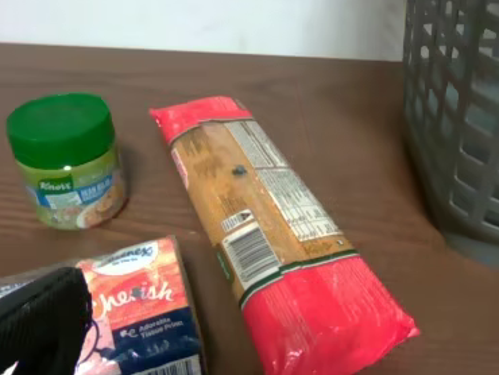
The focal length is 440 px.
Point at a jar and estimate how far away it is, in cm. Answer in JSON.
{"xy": [60, 124], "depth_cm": 29.0}
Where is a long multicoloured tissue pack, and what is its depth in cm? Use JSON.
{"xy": [143, 341], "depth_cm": 20.1}
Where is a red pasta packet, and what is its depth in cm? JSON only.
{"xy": [327, 319], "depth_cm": 23.9}
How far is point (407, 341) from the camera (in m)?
0.264
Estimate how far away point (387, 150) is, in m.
0.434
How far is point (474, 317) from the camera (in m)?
0.280
